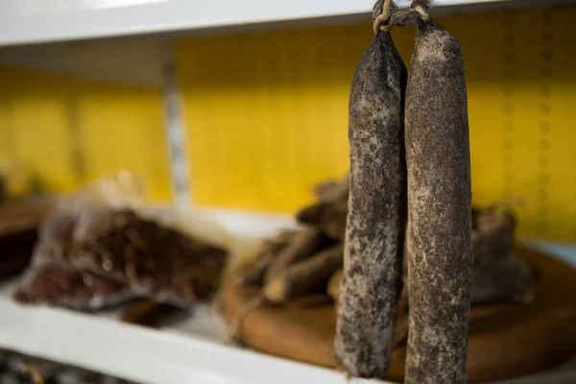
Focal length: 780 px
[INFO] the plastic wrapped meat depth (from camera) (cm): 106.0
